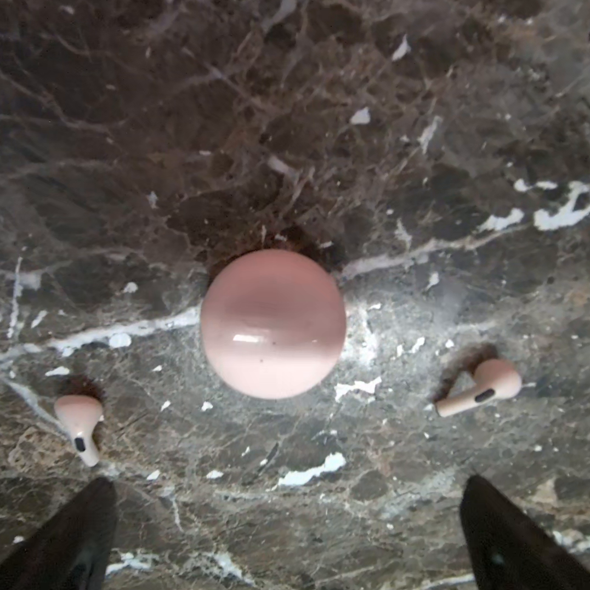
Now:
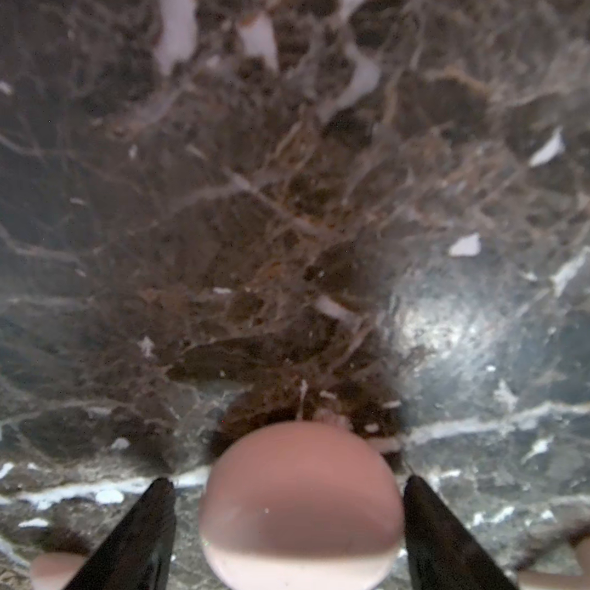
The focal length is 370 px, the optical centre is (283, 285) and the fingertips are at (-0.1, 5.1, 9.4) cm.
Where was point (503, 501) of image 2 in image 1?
[415, 332]
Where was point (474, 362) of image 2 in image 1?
[377, 207]
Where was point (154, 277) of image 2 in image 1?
[159, 143]
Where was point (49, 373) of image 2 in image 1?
[81, 224]
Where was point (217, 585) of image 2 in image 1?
[204, 431]
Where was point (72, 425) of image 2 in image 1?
[95, 272]
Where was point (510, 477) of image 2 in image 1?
[417, 308]
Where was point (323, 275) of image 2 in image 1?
[271, 139]
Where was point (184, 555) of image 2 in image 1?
[177, 400]
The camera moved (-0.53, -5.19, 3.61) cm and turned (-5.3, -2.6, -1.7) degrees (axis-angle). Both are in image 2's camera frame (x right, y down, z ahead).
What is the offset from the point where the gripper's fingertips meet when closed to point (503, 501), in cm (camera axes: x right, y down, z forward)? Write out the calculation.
Match in image 1: (415, 332)
Lens distortion: small
Corrected for the turn = (415, 332) rotated by (5.3, 2.6, 1.7) degrees = (432, 302)
Parallax in y = 302 - 501 = -199 px
Pixels from centre = 302 - 285 = 17 px
Depth = (focal length * move down - pixels from centre * move ahead) / parallax = (370 * (-5.19) - 17 * 3.61) / (-199) = (-1920.3 - 61.37) / (-199) = -1981.67 / (-199) = 10.0 cm
Right of the camera ≈ 5.9 cm
Down from the camera ≈ 5.4 cm
From the fingertips = (right, down, depth) - fingertips = (5.9, 5.4, 10.0) - (-0.1, 5.1, 9.4) = (6.0, 0.3, 0.6) cm
Is that point where the fingertips would close? no
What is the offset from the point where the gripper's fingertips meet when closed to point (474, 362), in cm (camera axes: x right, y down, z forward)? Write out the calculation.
Match in image 1: (377, 207)
Lens distortion: small
Corrected for the turn = (377, 207) rotated by (5.3, 2.6, 1.7) degrees = (401, 172)
Parallax in y = 172 - 362 = -190 px
Pixels from centre = 172 - 285 = -113 px
Depth = (focal length * move down - pixels from centre * move ahead) / parallax = (370 * (-5.19) - (-113) * 3.61) / (-190) = (-1920.3 - (-407.93)) / (-190) = -1512.37 / (-190) = 8.0 cm
Right of the camera ≈ 4.1 cm
Down from the camera ≈ 1.5 cm
From the fingertips = (right, down, depth) - fingertips = (4.1, 1.5, 8.0) - (-0.1, 5.1, 9.4) = (4.2, -3.6, -1.4) cm
Is that point where the fingertips would close? no
